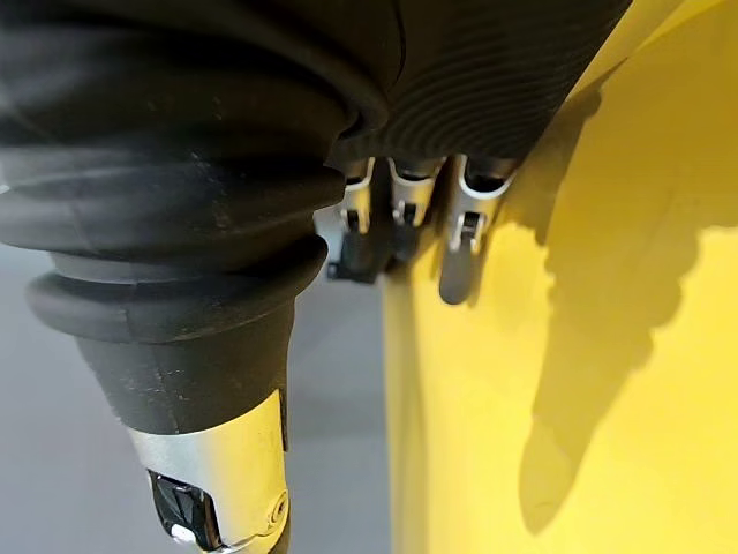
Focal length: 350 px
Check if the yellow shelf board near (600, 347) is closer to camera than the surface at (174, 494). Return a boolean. False
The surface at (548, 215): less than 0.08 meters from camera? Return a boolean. False
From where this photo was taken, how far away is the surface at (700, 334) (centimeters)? Around 7.6 centimeters.
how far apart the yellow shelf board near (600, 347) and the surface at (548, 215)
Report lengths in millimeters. Around 45 millimeters.
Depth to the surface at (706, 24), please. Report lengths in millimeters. Around 75 millimeters.
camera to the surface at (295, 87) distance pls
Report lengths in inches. Around 2.0 inches.
